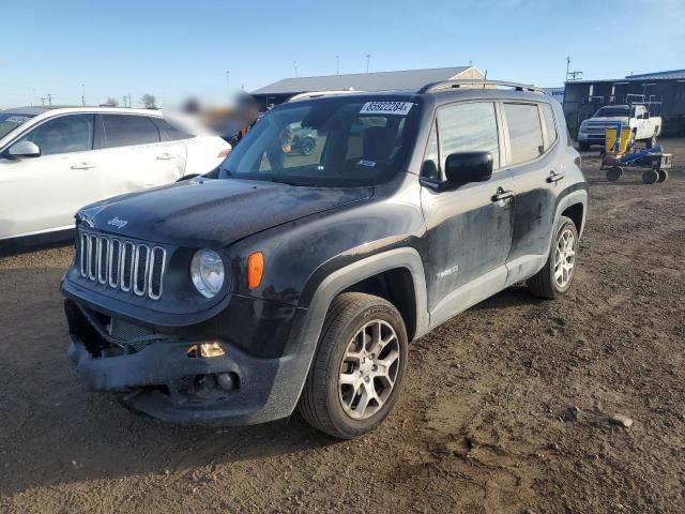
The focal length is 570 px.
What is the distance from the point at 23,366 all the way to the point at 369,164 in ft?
9.50

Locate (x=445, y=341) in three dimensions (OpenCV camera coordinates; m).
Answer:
(0.83, 0.68, 4.55)

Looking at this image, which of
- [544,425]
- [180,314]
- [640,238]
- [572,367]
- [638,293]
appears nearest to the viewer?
[180,314]

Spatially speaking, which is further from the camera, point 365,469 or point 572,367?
point 572,367

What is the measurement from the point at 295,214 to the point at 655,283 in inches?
185

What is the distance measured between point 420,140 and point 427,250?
72 cm

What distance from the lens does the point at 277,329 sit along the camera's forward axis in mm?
2656

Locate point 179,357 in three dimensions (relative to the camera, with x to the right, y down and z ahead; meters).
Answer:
(-0.76, 0.46, 2.62)

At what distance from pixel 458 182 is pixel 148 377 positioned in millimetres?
2161

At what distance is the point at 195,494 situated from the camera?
277 cm

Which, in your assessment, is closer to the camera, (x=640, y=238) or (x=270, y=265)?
(x=270, y=265)

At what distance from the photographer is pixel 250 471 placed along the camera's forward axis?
9.62ft

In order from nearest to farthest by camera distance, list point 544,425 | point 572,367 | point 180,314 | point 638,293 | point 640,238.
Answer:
point 180,314 → point 544,425 → point 572,367 → point 638,293 → point 640,238

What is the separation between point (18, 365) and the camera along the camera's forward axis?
13.5 ft

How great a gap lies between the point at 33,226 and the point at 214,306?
496cm

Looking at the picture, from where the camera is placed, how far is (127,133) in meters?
7.48

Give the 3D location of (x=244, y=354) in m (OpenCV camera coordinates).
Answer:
(-0.46, 0.46, 2.63)

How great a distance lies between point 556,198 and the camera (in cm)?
488

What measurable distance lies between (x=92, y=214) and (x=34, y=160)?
3.96 metres

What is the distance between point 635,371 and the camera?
13.1ft

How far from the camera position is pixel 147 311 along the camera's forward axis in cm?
271

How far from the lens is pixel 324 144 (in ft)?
13.1

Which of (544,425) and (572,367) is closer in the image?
(544,425)
